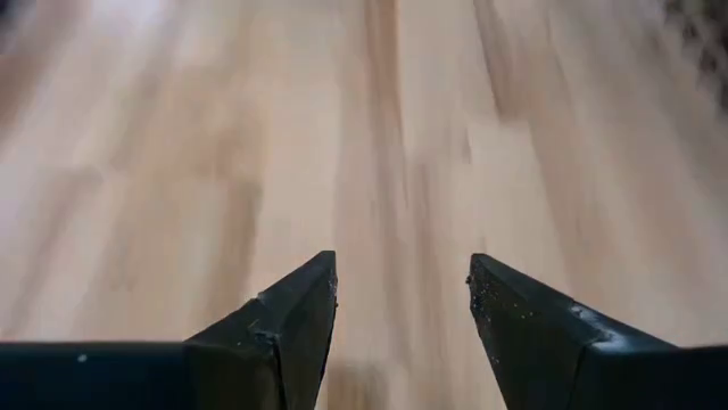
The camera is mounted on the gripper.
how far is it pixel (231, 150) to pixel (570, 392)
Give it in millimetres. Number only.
234
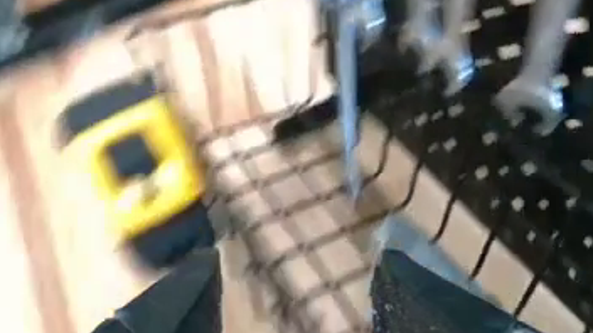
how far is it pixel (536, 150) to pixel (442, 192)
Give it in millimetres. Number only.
99
